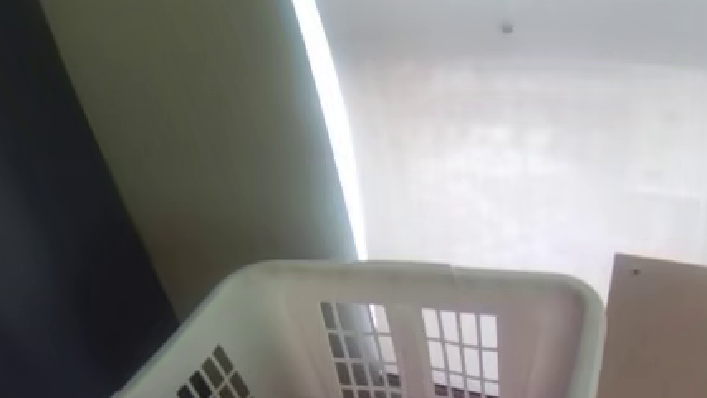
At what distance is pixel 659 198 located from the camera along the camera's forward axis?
2.028 ft

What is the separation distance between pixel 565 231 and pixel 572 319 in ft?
0.839

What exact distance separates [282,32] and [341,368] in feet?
1.476

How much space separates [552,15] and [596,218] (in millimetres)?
249

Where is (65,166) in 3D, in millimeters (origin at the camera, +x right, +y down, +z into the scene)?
(-554, -79, 1015)

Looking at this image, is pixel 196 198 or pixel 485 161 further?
pixel 196 198

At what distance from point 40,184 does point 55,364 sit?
0.356 meters

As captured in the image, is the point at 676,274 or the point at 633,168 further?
the point at 633,168

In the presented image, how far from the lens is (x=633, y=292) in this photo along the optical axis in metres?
0.463

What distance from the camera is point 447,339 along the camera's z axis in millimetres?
563

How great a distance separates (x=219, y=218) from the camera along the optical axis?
101.2 centimetres

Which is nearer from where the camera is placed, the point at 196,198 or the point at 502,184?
the point at 502,184

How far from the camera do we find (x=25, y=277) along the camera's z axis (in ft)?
3.056

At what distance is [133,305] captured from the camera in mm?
1152

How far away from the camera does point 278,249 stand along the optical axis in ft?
3.212

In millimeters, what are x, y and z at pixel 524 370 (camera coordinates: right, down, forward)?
(171, 160, 526)

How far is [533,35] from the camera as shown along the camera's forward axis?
2.006 feet

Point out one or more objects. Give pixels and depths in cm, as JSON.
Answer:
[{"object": "laundry basket", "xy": [504, 281], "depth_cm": 51.0}]
